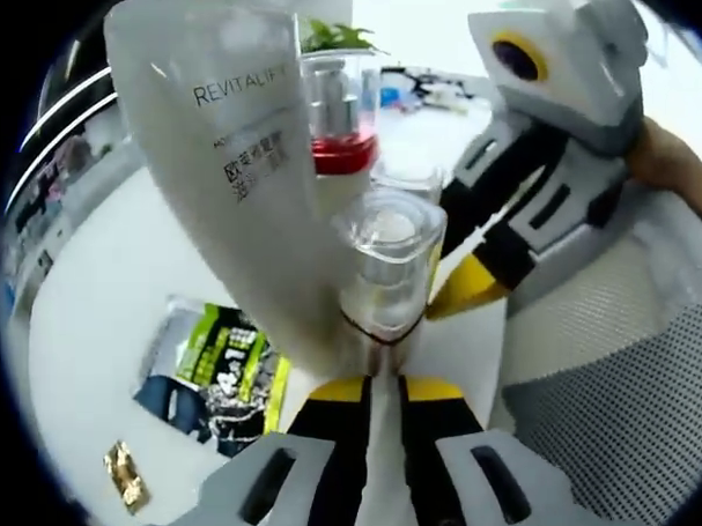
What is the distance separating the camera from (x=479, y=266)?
10.2 centimetres

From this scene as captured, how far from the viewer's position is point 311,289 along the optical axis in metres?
0.081

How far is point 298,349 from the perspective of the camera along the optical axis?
9.4 cm

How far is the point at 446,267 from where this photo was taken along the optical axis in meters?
0.207

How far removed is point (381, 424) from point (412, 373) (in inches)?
1.59

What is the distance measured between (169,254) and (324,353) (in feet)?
0.894

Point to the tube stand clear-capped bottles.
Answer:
(388, 258)

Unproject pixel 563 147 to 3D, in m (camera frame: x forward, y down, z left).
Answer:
(0.074, -0.057, -0.099)

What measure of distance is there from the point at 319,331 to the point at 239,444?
11.1 cm

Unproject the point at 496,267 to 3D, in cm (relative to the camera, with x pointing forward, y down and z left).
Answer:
(9.5, 0.2, -6.4)

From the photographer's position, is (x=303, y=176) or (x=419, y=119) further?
(x=419, y=119)

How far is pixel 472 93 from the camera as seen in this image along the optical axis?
106.7 centimetres

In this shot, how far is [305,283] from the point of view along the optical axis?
3.05 inches

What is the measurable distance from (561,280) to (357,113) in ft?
0.669

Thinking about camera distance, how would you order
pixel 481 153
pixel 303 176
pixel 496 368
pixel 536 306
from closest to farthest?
1. pixel 303 176
2. pixel 481 153
3. pixel 496 368
4. pixel 536 306

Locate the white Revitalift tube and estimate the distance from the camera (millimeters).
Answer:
[231, 160], 42 millimeters

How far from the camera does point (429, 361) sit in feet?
0.499

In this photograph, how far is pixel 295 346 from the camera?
0.092m

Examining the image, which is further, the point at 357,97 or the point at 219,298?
the point at 219,298
